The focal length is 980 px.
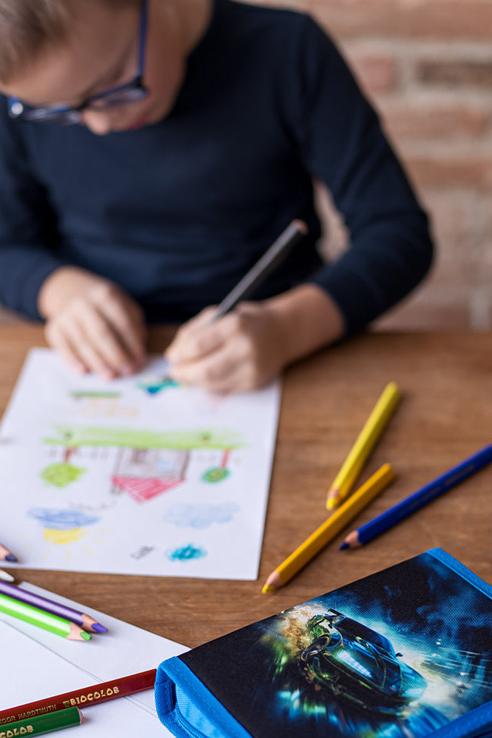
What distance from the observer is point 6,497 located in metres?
0.68

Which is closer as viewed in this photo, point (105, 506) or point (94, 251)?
point (105, 506)

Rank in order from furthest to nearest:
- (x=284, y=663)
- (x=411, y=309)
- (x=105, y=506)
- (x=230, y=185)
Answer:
(x=411, y=309)
(x=230, y=185)
(x=105, y=506)
(x=284, y=663)

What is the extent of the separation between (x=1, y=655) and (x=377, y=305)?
53 centimetres

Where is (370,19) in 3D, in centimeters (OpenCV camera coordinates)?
(18, -50, 140)

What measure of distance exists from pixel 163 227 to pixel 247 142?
14cm

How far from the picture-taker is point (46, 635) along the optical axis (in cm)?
56

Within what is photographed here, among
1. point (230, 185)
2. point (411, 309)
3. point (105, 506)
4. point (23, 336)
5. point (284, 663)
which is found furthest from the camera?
point (411, 309)

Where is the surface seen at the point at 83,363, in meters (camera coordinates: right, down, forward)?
(-0.14, 0.00, 0.83)

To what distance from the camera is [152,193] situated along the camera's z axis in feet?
3.47

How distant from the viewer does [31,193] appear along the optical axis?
1128 millimetres

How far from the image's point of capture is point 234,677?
47cm

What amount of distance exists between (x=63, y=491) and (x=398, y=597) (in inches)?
10.3

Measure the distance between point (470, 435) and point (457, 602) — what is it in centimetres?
22

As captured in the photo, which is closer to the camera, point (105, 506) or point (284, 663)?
point (284, 663)

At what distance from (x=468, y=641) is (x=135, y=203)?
70cm

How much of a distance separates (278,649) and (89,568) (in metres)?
0.16

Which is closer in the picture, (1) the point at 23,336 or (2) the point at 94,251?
(1) the point at 23,336

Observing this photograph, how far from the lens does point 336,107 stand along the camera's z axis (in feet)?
3.34

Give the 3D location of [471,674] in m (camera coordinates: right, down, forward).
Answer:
(0.11, 0.15, 0.47)

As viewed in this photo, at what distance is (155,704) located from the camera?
50 cm

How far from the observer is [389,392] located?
771 millimetres

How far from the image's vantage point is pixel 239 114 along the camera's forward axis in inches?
40.3
